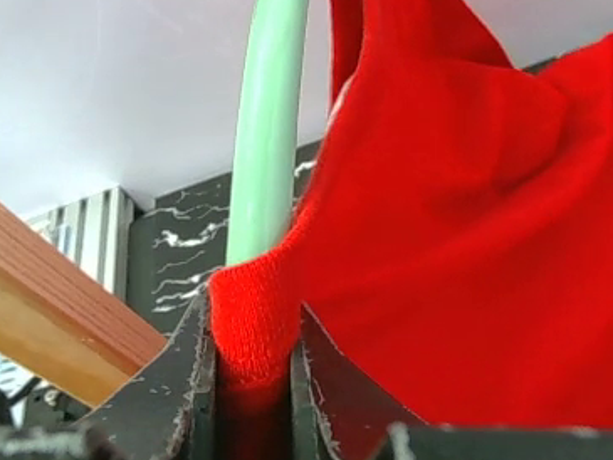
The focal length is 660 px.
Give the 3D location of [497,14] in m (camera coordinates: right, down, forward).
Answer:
(0.158, -0.179, 0.553)

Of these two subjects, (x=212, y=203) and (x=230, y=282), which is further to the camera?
(x=212, y=203)

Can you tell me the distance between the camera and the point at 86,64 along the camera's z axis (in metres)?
0.552

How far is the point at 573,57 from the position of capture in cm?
50.9

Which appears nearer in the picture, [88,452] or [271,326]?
[88,452]

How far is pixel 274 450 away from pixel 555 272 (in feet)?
1.171

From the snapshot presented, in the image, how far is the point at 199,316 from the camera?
0.410 ft

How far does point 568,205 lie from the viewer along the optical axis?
433 mm

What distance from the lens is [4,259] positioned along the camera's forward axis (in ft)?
0.466

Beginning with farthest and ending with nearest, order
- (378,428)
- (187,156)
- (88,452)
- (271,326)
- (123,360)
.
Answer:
(187,156)
(123,360)
(271,326)
(378,428)
(88,452)

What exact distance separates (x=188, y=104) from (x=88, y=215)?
17.4 centimetres

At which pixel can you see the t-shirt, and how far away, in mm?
[558,234], 431 mm

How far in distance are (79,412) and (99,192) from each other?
0.241 metres

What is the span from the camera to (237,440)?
0.102 metres

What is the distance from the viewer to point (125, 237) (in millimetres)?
651

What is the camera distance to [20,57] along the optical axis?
539 mm

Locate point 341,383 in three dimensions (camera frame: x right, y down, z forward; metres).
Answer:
(0.005, 0.022, 0.094)

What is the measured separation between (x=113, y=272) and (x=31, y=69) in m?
0.199
